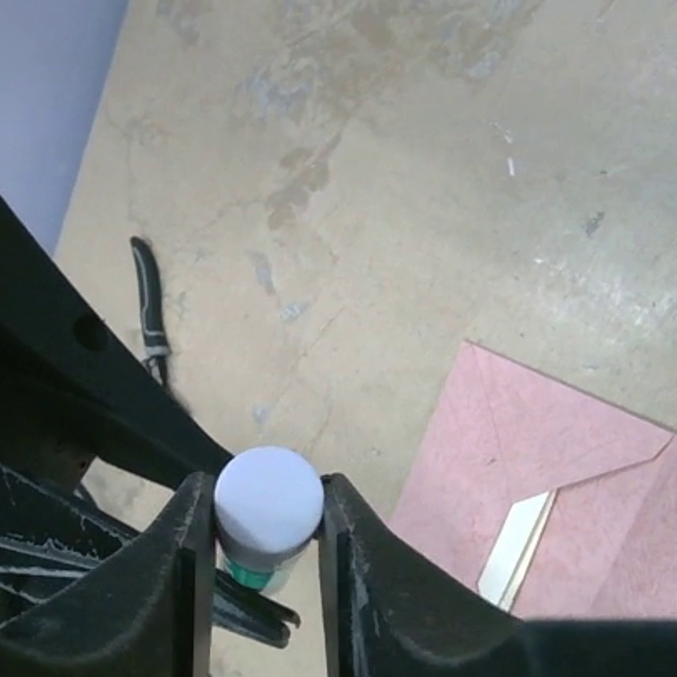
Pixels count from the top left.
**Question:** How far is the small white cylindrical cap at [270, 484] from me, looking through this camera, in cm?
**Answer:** 13.2

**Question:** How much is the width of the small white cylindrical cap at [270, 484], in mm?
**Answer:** 19

